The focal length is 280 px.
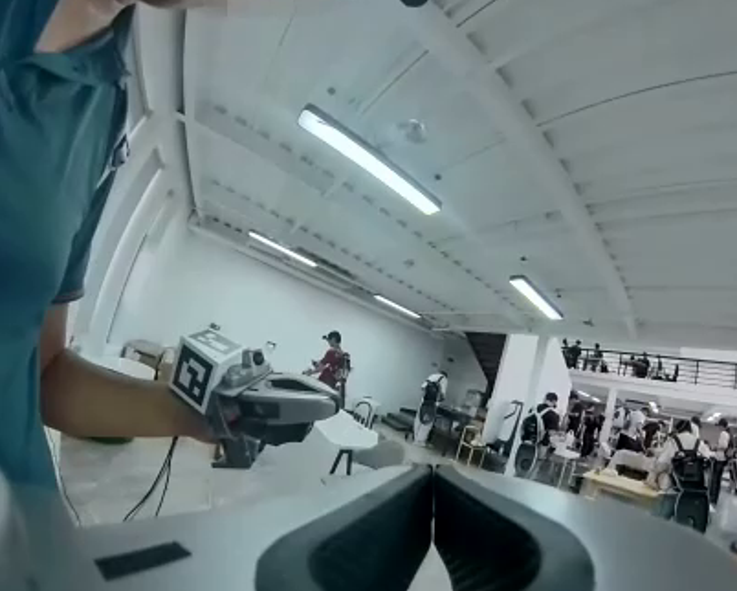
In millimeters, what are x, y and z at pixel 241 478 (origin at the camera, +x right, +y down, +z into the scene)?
(-1186, 1517, 2079)

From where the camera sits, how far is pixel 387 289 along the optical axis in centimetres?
509.8

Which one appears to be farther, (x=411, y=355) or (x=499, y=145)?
(x=411, y=355)

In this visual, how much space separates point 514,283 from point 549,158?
1.52 metres

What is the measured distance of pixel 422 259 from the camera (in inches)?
138.50

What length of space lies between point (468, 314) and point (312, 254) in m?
3.07

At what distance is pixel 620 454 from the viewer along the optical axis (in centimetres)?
257.0

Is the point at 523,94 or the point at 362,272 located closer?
the point at 523,94

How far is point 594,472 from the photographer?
76.52 inches

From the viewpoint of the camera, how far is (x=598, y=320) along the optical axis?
3.22 m

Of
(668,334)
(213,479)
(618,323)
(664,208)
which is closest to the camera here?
(664,208)

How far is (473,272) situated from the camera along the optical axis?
3578 mm

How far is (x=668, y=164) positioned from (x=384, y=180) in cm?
185.7

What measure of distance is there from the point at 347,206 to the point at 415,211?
71.8 cm

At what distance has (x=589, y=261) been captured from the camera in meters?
2.19

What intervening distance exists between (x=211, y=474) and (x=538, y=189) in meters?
3.49

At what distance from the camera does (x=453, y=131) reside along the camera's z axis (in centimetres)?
165.6

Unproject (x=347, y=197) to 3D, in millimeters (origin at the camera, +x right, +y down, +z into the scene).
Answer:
(-238, -1022, 2910)

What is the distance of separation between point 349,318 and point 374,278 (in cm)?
111.1

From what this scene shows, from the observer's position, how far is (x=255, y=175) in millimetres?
3191

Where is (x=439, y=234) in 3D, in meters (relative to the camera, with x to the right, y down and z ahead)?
(0.762, -0.697, 2.995)

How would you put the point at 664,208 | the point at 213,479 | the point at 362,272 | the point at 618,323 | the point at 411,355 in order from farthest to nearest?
the point at 411,355, the point at 362,272, the point at 618,323, the point at 213,479, the point at 664,208

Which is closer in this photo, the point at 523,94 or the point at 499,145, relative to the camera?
the point at 523,94
